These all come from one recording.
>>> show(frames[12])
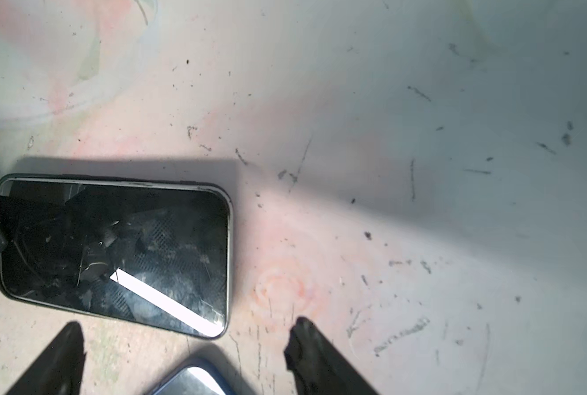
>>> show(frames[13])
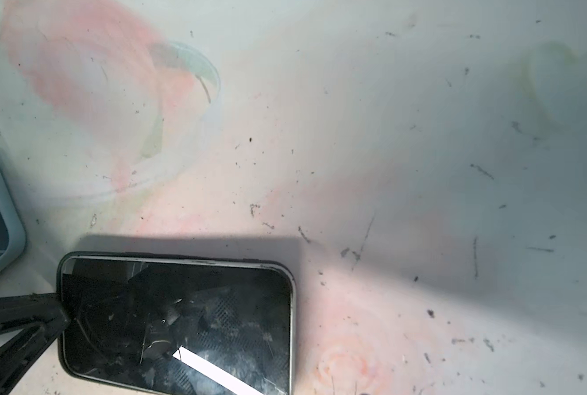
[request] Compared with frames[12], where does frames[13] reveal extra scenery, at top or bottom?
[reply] top
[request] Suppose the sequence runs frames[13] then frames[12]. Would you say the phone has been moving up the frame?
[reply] yes
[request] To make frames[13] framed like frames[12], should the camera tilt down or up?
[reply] down
